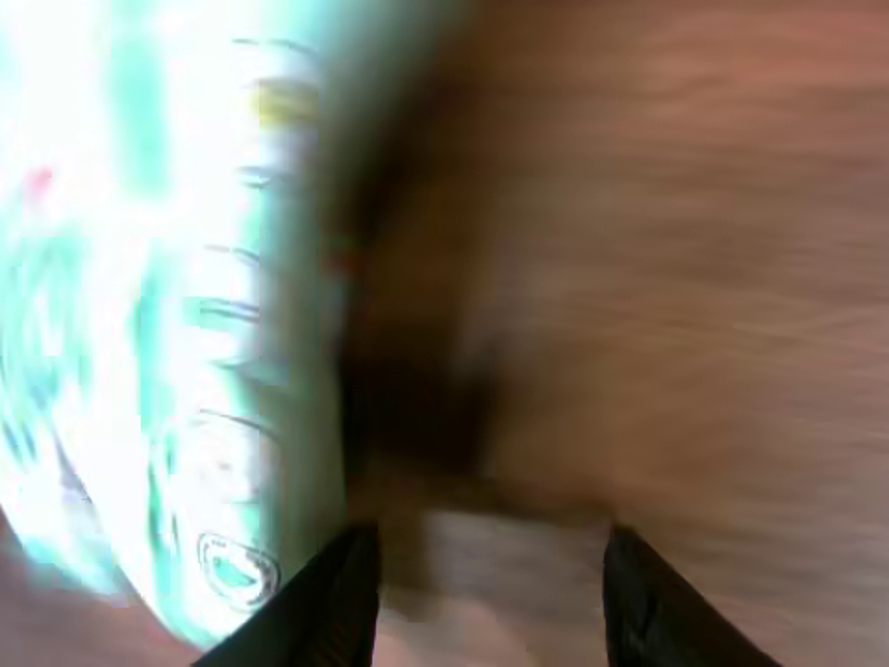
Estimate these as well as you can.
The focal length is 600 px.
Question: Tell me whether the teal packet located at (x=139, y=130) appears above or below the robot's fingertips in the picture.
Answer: In the picture, the teal packet located at (x=139, y=130) is above the robot's fingertips.

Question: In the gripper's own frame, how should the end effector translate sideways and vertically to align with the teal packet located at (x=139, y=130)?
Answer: To line the gripper up with the teal packet located at (x=139, y=130) in its own frame, it should move 5.7 centimetres left and 6.1 centimetres up.

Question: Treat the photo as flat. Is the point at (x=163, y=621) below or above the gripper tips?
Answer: The point at (x=163, y=621) appears below the gripper tips in the photo.

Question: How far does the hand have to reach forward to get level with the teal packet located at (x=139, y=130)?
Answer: In the pointing direction, the distance still to close between the jaws and the teal packet located at (x=139, y=130) is 3.0 centimetres.

